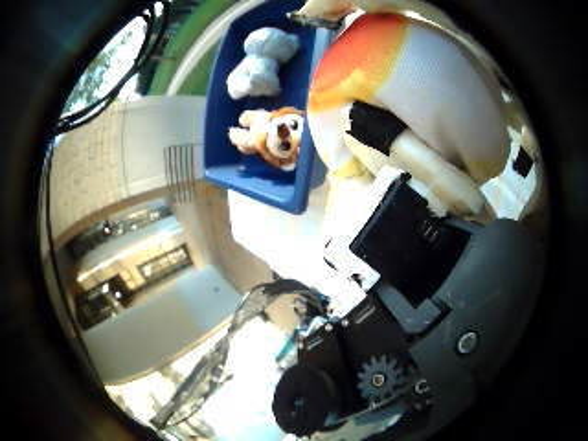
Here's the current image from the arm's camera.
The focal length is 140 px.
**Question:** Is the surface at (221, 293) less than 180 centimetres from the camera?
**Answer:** no

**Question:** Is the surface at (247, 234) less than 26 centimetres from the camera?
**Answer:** no

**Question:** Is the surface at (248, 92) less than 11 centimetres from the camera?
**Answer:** no

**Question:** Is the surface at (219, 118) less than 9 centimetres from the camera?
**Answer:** no

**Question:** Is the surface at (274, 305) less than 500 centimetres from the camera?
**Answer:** yes

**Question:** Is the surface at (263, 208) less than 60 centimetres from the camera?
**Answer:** yes

